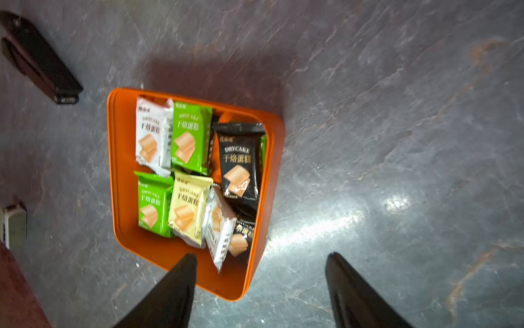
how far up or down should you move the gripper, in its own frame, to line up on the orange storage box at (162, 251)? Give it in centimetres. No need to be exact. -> Go 12 cm down.
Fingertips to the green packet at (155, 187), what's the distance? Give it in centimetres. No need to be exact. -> Distance is 19 cm.
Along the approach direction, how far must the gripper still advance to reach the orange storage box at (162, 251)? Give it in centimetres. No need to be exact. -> Roughly 10 cm.
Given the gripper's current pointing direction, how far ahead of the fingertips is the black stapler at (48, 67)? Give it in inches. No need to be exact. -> The black stapler at (48, 67) is 9 in ahead.
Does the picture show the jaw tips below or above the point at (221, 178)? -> In the picture, the jaw tips are below the point at (221, 178).
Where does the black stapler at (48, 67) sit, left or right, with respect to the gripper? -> For the black stapler at (48, 67), it's left.
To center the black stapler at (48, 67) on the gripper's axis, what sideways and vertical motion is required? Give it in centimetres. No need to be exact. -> Move 31 cm left and 8 cm up.
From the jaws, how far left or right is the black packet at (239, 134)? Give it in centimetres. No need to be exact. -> Should be 2 cm left.
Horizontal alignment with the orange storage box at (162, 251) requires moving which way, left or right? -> Left, as far as I can tell.
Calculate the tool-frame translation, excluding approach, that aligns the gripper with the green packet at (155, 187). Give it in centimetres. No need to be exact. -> You'd move 13 cm left and 4 cm down.
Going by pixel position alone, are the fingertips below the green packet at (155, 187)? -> Yes.
